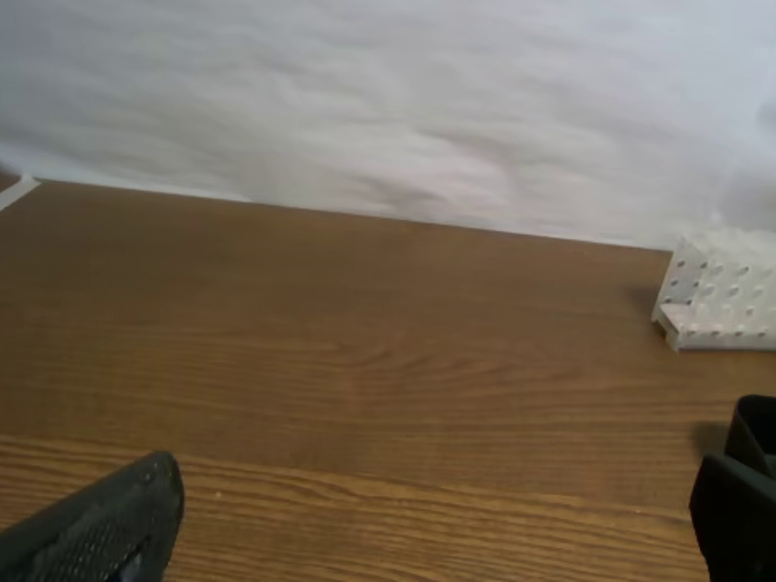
- Measured only along the gripper's pointing direction, how far away from the fingertips is the white rack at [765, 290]?
- 0.34 meters
- how far sideways is the white rack from the tool tip
- 0.26 meters to the right
